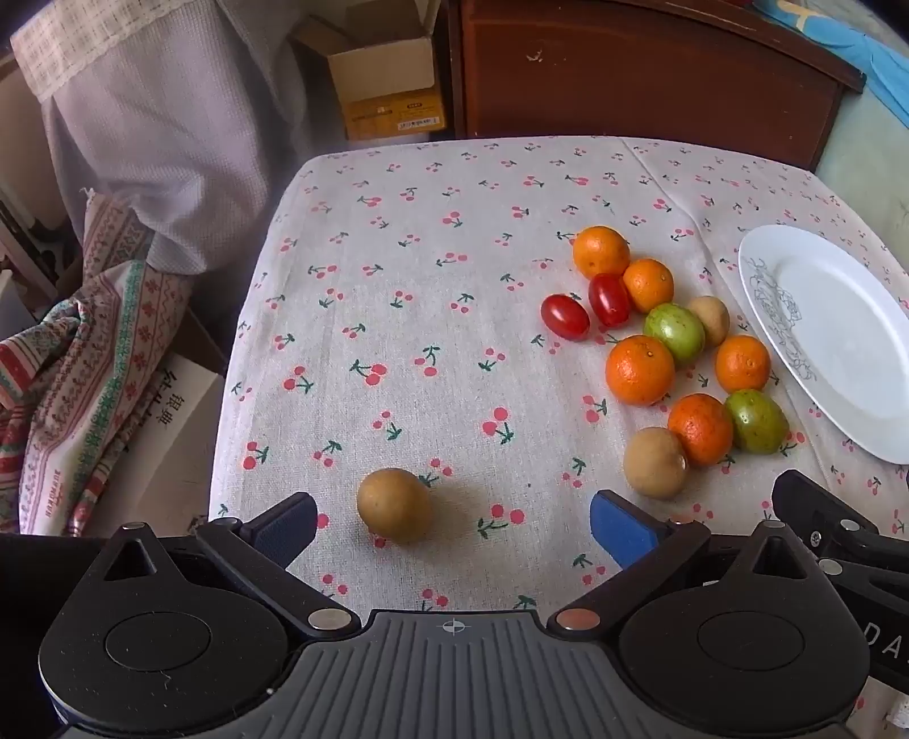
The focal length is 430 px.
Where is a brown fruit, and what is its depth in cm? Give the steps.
Position in the image: (392, 501)
Endpoints: (358, 488), (431, 520)
Size in pixels = sqrt((431 - 358)^2 + (520 - 488)^2) = 80 px
Actual size ≈ 2.9 cm
Distance from the camera = focal length * actual size / size in pixels = 430 * 2.9 / 80 = 15.6 cm
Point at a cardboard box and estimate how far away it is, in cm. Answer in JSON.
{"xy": [380, 57], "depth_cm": 36.9}
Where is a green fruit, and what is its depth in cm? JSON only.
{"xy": [762, 427], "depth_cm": 15.4}
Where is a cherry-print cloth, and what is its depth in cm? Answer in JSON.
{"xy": [392, 337], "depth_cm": 21.2}
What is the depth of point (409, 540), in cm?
15.2
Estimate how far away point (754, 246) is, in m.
0.227
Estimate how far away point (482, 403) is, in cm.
19.1
